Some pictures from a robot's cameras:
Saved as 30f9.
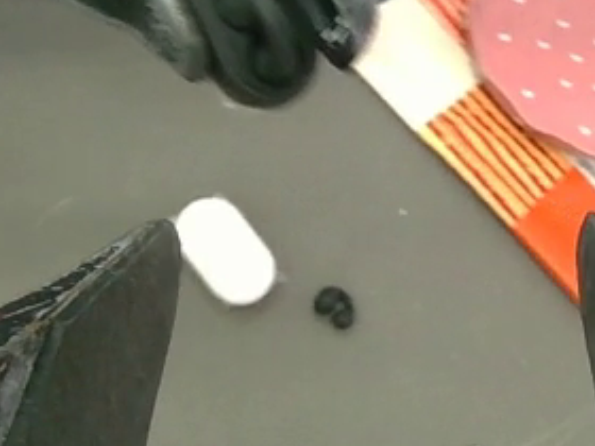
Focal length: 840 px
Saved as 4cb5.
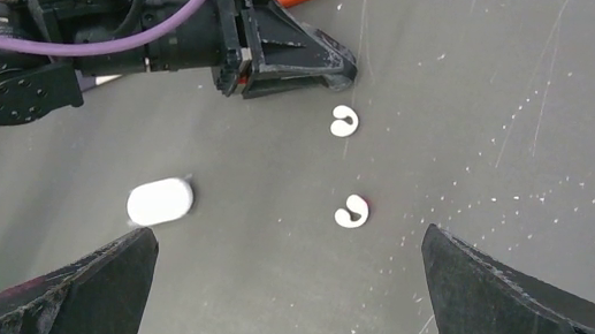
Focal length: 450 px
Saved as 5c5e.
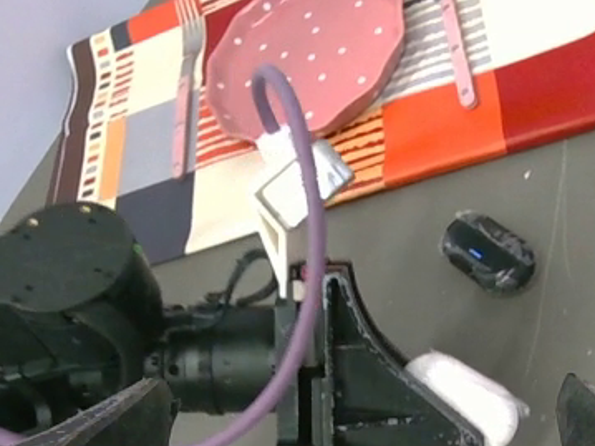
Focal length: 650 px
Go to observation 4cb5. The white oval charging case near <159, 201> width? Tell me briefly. For the white oval charging case near <159, 201>, the width is 4.2 cm.
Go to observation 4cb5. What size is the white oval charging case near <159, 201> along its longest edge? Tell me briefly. The estimated length of the white oval charging case near <159, 201> is 6.9 cm.
